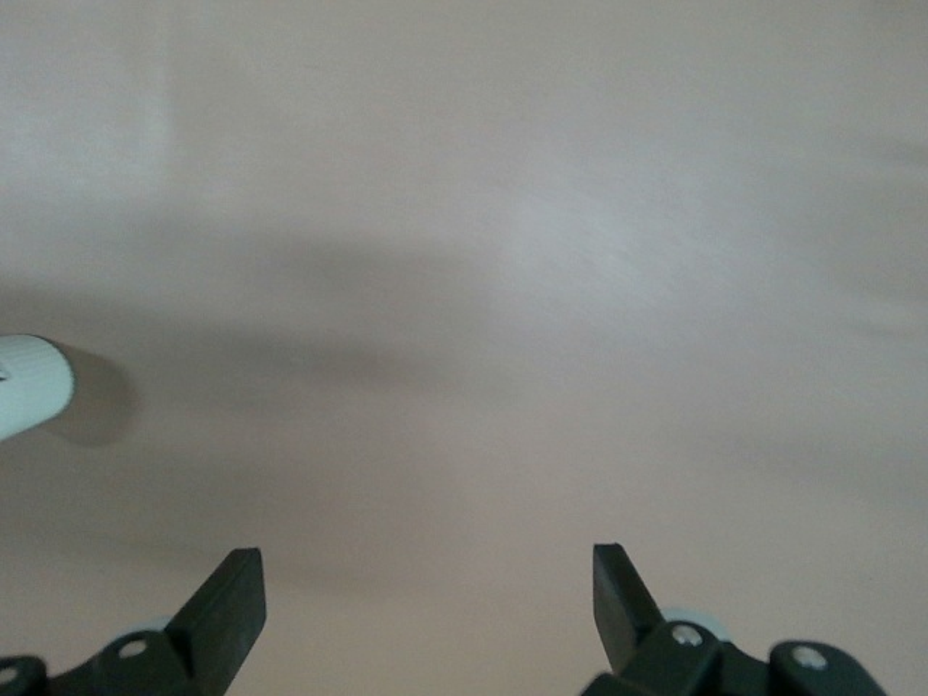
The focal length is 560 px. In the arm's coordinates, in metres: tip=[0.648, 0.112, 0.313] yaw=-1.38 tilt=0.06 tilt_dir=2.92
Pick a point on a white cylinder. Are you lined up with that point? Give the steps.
White cylinder: pixel (36, 377)
Where the gripper would land: (459, 359)
Gap right in the picture ≈ -0.328 m
Gap up in the picture ≈ -0.003 m
Picture right, in the arm's axes = (cos(yaw), sin(yaw)) = (cos(-1.38), sin(-1.38)) = (0.190, -0.982)
Picture up, in the arm's axes = (-sin(yaw), cos(yaw)) = (0.982, 0.190)
Move = gap right × picture right + gap up × picture up = -0.328 × (0.190, -0.982) + (-0.003) × (0.982, 0.190) = (-0.065, 0.322) m
Goal = tip + move = (0.648, 0.112) + (-0.065, 0.322) = (0.583, 0.434) m
Length of the move = √((-0.065)² + 0.322²) = 0.328 m
Lined up (within 0.02 m)? 0.328 ≥ 0.02, so no
